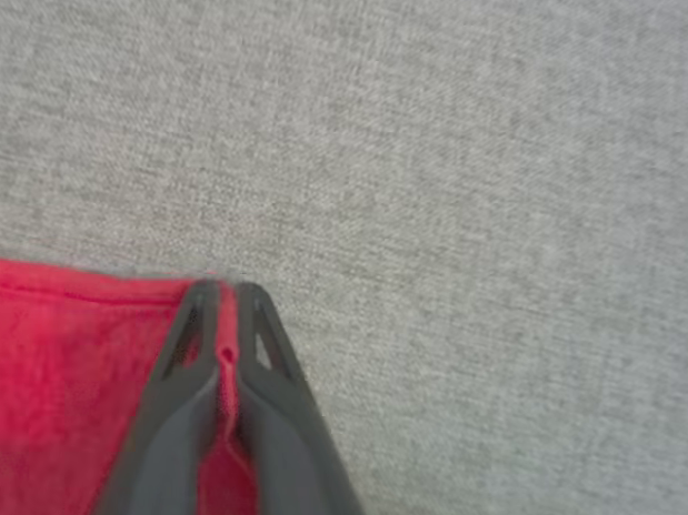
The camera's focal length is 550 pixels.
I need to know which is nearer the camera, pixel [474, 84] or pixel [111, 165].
It's pixel [111, 165].
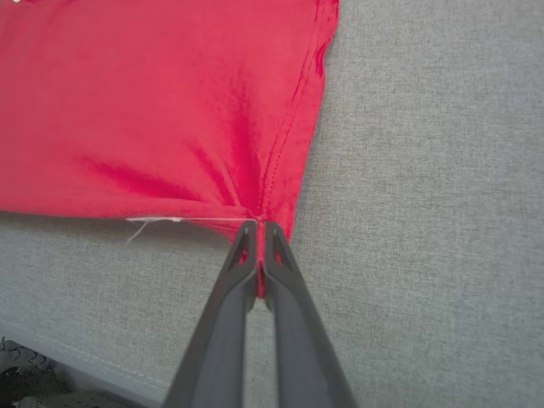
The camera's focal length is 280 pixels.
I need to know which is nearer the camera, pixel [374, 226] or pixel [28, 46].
It's pixel [374, 226].
